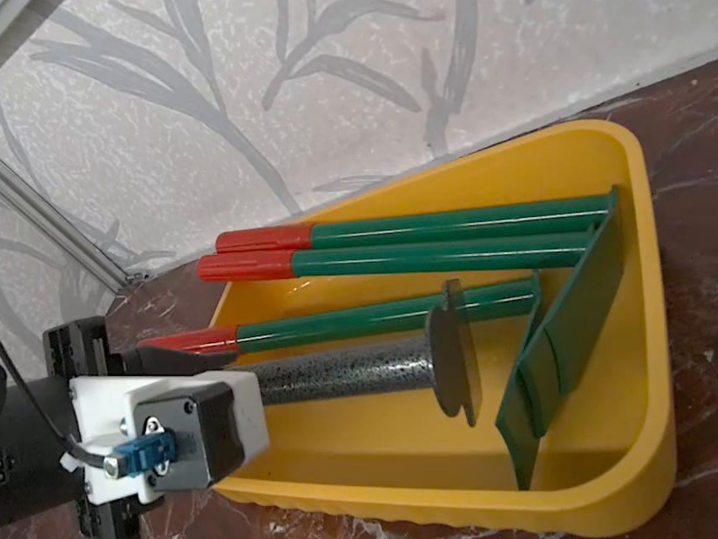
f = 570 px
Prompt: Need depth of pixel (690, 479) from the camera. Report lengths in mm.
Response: Approximately 330 mm.

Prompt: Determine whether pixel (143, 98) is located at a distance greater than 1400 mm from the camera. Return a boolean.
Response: False

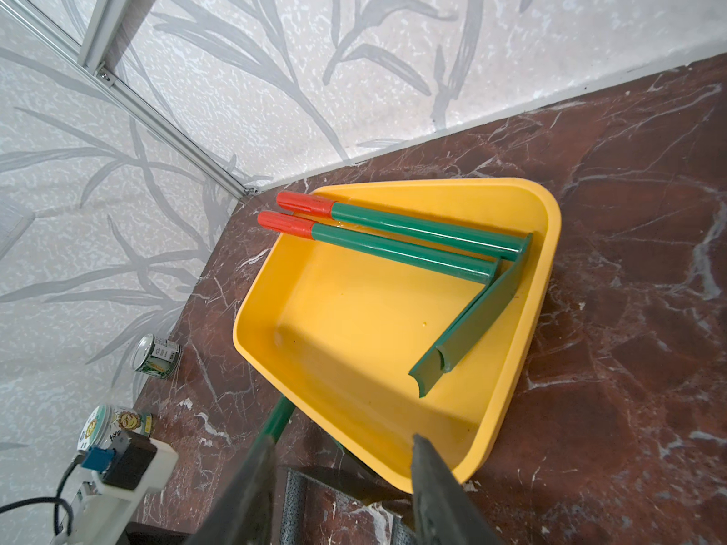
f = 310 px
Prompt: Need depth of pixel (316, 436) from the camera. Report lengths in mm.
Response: Approximately 351 mm.

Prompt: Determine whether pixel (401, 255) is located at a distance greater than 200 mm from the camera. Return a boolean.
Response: True

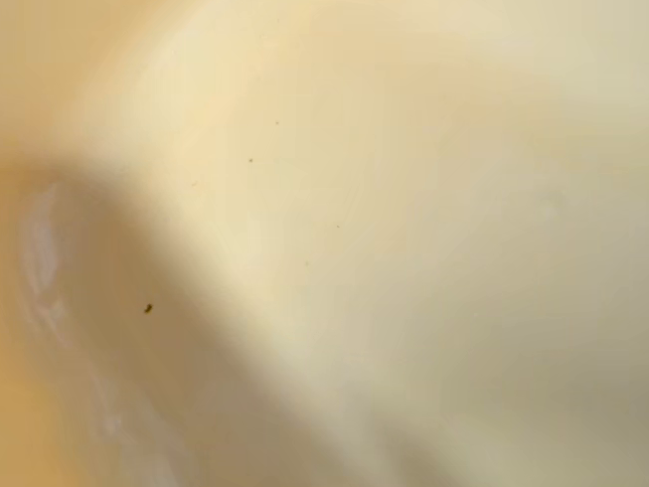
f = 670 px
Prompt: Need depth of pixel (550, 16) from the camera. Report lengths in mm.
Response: Approximately 149 mm.

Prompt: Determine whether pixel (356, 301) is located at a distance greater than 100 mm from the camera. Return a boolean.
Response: True

